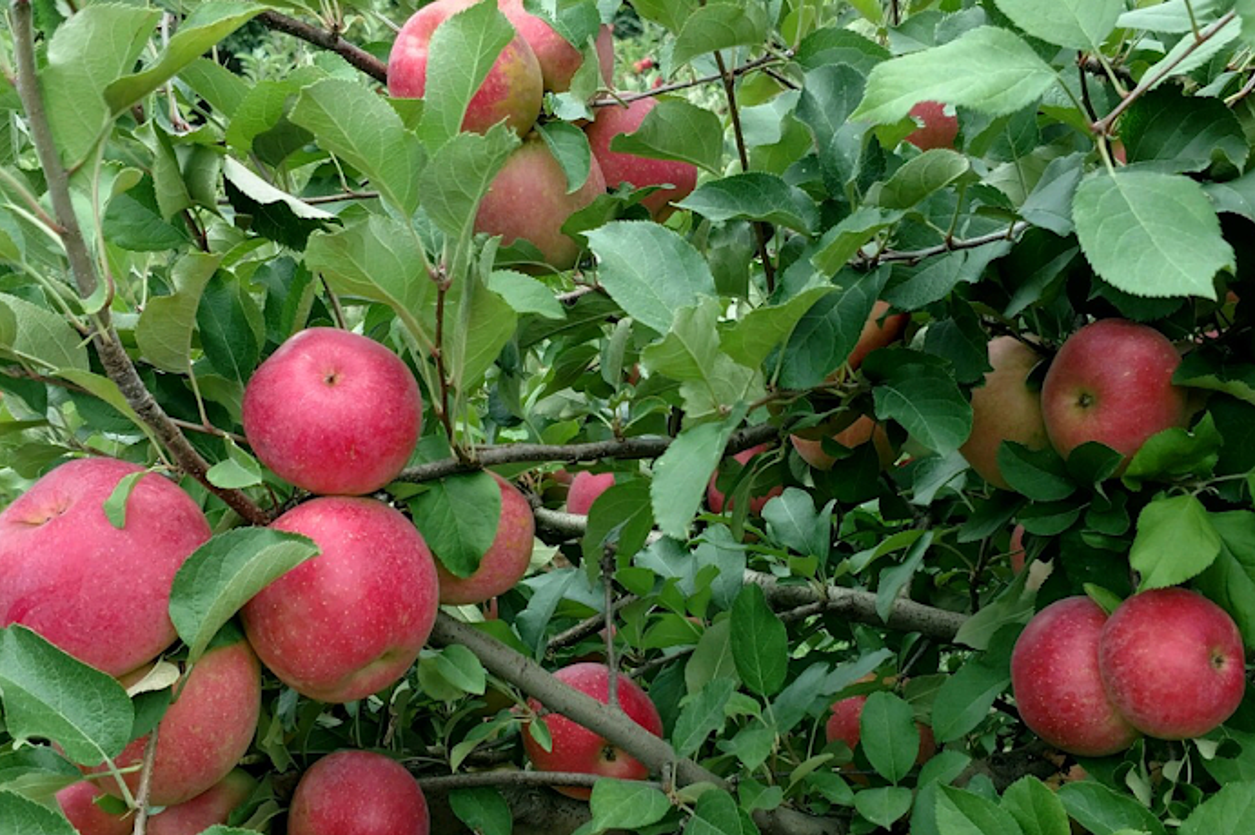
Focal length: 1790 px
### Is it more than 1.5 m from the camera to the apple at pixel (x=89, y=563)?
no

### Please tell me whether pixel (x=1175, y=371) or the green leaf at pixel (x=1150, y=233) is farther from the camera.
pixel (x=1175, y=371)

